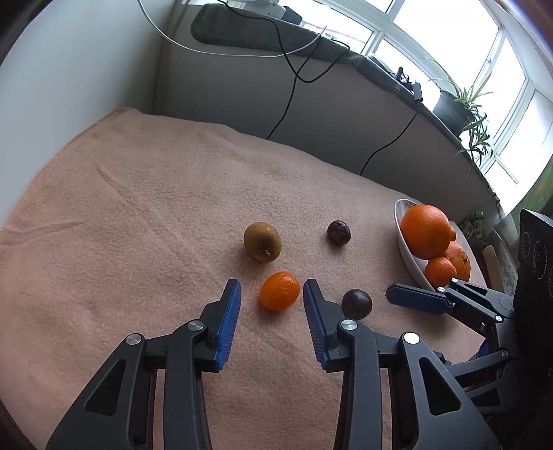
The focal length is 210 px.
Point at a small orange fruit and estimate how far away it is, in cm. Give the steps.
Location: (279, 293)
Edges: (264, 306), (294, 276)
Size in pixels = √((294 - 264)² + (306 - 276)²) = 42 px
Physical size ≈ 2.8 cm
Depth = focal length · physical size / size in pixels = 210 · 2.8 / 42 = 14.0 cm
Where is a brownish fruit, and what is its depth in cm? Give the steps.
Location: (262, 239)
Edges: (262, 222), (262, 262)
Size in pixels = 262 - 222 = 40 px
Physical size ≈ 2.8 cm
Depth = focal length · physical size / size in pixels = 210 · 2.8 / 40 = 14.7 cm
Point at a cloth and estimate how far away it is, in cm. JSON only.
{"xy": [123, 236], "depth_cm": 12.7}
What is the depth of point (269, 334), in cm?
12.5
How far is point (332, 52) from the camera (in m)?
0.28
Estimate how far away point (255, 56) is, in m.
0.26
